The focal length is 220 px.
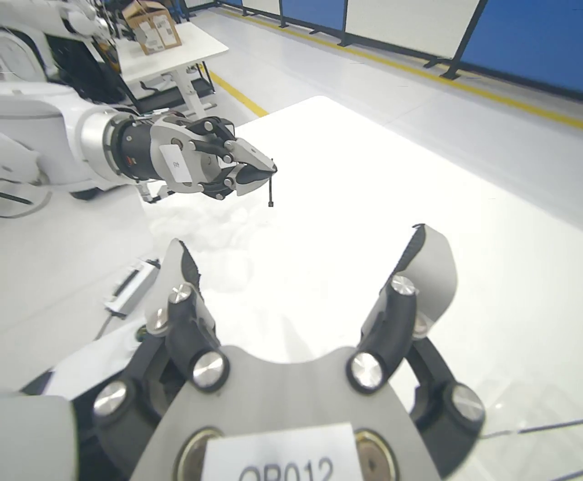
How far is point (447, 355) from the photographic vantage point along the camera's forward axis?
0.824ft

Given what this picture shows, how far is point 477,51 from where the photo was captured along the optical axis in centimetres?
167.8

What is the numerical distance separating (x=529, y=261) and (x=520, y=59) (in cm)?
222.5

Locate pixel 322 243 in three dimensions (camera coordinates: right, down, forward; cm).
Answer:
(4.7, 2.4, 35.2)

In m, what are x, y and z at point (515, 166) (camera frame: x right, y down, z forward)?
(1.352, -0.392, 1.265)

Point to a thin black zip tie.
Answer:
(271, 188)

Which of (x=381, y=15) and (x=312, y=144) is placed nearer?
(x=312, y=144)

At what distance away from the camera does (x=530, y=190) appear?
117.8 centimetres

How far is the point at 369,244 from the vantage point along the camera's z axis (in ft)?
1.13

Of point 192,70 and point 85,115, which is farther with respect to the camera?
point 192,70

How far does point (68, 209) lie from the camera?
4.776 ft

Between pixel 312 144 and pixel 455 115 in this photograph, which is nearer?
pixel 312 144

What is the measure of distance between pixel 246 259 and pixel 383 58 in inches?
110.13

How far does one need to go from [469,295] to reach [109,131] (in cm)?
47.4

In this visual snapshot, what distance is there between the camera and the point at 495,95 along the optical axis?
63.81 inches

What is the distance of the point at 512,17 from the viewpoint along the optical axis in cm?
142.9

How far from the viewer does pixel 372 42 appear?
228.6 centimetres

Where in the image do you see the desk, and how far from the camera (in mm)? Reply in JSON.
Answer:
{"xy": [365, 181], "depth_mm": 424}

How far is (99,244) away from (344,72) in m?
2.60
